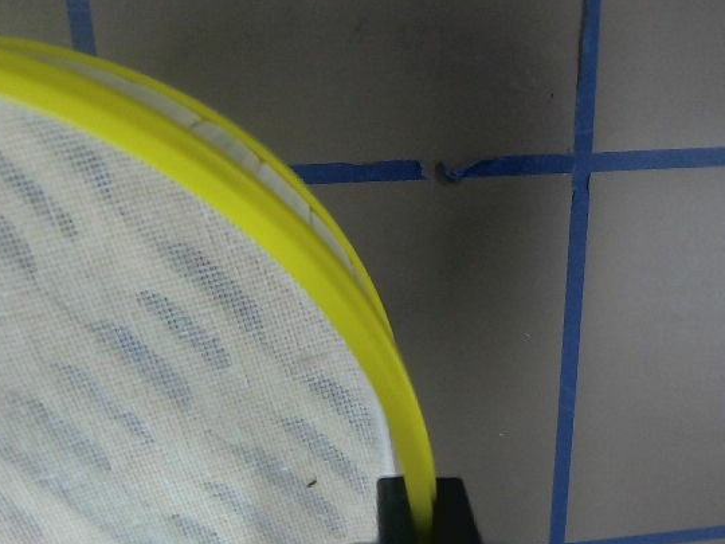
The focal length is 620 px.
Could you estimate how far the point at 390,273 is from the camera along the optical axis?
1.068 ft

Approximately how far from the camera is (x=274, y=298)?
15.5 cm

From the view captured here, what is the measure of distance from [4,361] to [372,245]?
19.0 cm

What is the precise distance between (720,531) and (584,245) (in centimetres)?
22.0

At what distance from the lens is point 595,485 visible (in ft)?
1.217

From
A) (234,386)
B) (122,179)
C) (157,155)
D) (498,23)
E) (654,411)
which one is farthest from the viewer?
(654,411)

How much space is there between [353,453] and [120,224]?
85 mm

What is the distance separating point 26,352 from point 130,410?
0.030 metres

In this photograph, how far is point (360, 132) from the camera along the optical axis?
12.03 inches

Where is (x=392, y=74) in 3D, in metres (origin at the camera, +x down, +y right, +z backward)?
(-0.095, 0.015, -0.300)

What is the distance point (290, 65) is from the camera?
29.5 cm

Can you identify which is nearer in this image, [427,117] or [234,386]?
[234,386]

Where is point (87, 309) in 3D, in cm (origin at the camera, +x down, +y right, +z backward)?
(1.0, -7.0, -15.9)

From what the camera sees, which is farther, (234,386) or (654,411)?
(654,411)

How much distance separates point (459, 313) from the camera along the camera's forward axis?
1.098 ft

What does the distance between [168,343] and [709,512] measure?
1.226 ft

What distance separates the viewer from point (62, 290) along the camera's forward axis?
0.515 ft

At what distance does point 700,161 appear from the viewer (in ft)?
1.058

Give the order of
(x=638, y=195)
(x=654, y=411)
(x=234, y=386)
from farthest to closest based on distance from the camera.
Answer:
(x=654, y=411)
(x=638, y=195)
(x=234, y=386)

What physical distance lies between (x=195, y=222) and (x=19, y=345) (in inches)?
2.31

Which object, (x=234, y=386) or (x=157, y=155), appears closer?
(x=157, y=155)

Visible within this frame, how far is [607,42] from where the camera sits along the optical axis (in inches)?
11.98

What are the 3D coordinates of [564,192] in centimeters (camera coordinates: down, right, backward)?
(-4.1, 10.5, -32.2)
